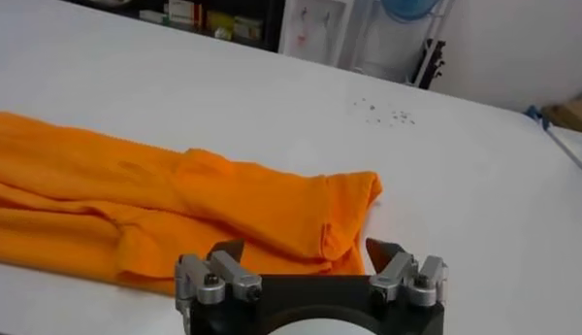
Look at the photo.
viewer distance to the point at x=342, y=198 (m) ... 0.32
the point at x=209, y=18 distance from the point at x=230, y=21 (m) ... 0.13
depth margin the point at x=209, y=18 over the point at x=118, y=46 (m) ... 1.22
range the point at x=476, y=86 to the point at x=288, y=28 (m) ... 1.18
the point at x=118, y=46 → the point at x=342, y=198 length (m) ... 0.49
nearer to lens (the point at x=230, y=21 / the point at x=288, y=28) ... point at x=288, y=28
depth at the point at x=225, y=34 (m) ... 1.67
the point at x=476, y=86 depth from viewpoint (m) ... 1.87
